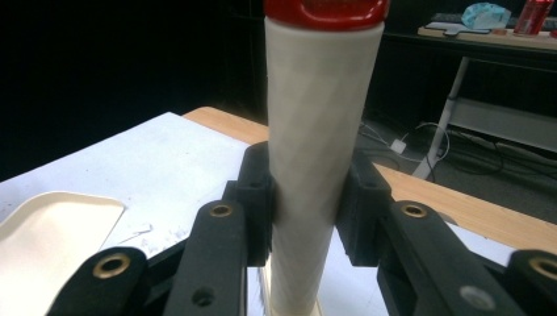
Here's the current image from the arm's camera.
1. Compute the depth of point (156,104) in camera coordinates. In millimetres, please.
Approx. 1190 mm.
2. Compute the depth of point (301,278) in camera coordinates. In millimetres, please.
Approx. 107 mm.
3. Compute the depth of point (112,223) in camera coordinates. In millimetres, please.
Approx. 354 mm.
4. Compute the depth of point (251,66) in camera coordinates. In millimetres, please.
Approx. 1437 mm.
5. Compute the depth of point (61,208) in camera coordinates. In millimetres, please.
Approx. 375 mm.
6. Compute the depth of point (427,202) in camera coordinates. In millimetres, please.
Approx. 403 mm.
